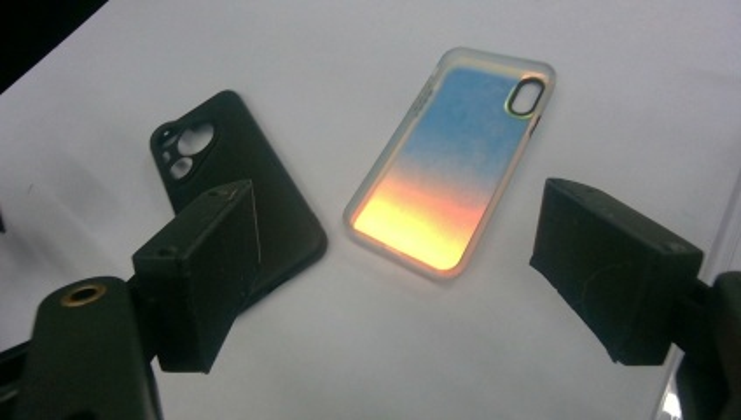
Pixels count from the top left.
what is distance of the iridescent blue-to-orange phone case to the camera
226 millimeters
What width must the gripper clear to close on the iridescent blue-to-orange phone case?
76 millimeters
